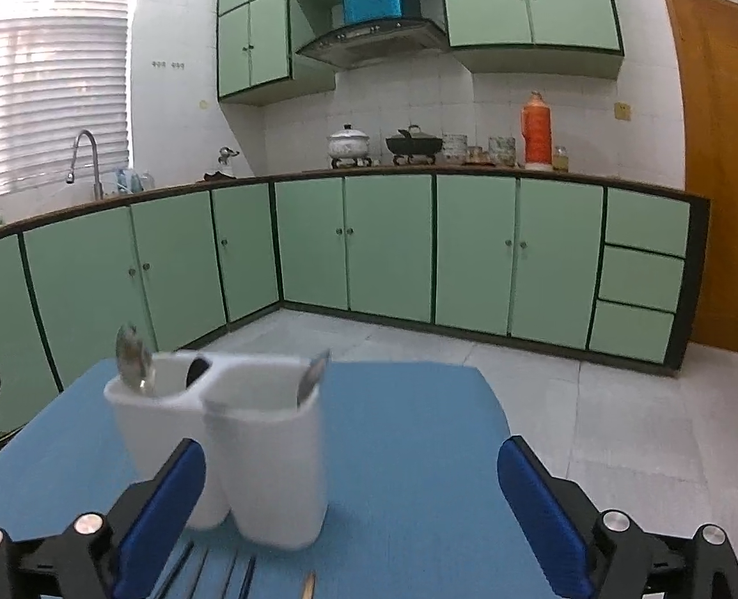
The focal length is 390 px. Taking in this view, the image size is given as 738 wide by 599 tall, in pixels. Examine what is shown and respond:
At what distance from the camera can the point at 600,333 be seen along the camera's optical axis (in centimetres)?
146.3

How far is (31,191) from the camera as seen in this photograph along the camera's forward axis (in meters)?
1.31

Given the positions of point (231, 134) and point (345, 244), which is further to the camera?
point (231, 134)

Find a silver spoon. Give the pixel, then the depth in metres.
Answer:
(134, 360), 0.245 metres

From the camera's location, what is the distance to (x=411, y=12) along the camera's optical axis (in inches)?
70.36

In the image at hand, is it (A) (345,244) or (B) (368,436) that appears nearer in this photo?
(B) (368,436)

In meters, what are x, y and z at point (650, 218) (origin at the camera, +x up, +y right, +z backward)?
(0.339, 1.101, -1.230)

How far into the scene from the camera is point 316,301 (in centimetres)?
219.0

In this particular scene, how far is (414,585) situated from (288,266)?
6.895 ft

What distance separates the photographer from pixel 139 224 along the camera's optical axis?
1.41 metres

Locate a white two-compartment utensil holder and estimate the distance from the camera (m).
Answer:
(236, 447), 0.206 m

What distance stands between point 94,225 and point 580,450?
6.128 ft

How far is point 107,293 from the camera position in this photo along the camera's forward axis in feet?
4.29

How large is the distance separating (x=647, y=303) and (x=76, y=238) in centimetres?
225.4

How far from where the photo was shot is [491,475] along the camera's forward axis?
30.4cm

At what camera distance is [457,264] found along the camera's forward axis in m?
1.72

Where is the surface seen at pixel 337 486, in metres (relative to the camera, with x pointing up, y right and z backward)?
(-0.156, -0.025, -0.301)

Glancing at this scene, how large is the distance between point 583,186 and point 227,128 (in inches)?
85.77

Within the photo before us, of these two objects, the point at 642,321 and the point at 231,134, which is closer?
the point at 642,321
